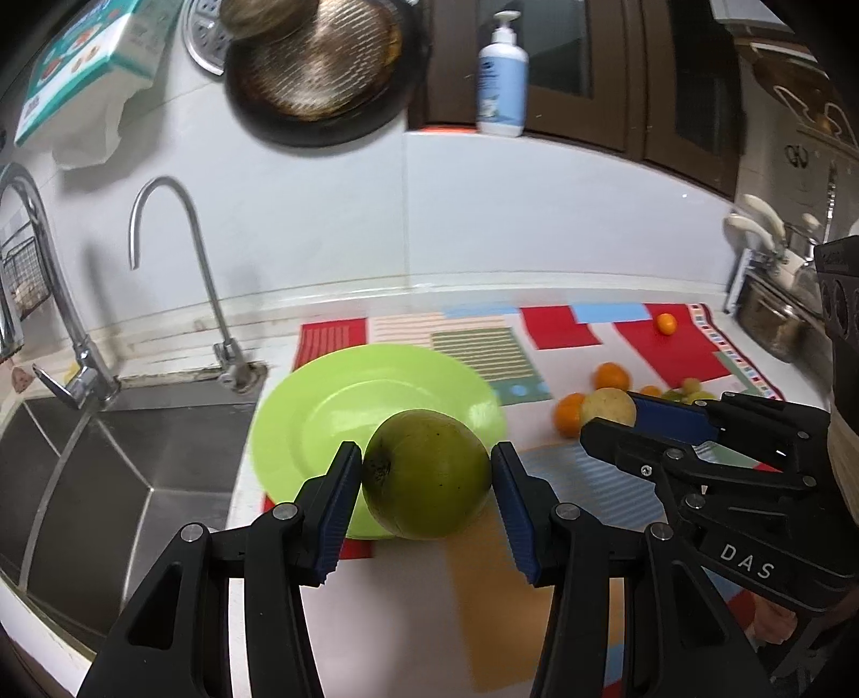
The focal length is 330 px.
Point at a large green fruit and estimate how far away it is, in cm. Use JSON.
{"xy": [428, 473], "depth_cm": 9.9}
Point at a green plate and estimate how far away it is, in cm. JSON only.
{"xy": [344, 393], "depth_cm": 31.8}
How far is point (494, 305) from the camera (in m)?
0.441
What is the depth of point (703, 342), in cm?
41.0
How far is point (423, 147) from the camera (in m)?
0.319
